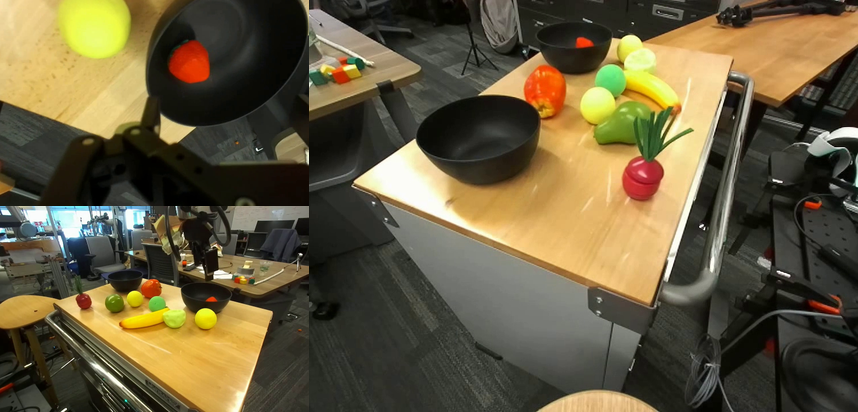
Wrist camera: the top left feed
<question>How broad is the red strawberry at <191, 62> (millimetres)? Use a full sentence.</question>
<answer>Side to side, the width of the red strawberry at <191, 62> is about 44 millimetres.</answer>
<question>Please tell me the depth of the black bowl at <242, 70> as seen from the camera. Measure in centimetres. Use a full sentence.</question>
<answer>The estimated depth of the black bowl at <242, 70> from the camera is 32.2 centimetres.</answer>
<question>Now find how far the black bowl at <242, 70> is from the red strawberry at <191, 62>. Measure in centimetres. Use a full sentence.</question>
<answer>The black bowl at <242, 70> lies at a distance from the red strawberry at <191, 62> of about 9.6 centimetres.</answer>
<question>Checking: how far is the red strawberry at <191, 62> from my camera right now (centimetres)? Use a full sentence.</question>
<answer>The red strawberry at <191, 62> has a depth from the camera of 25.4 centimetres.</answer>
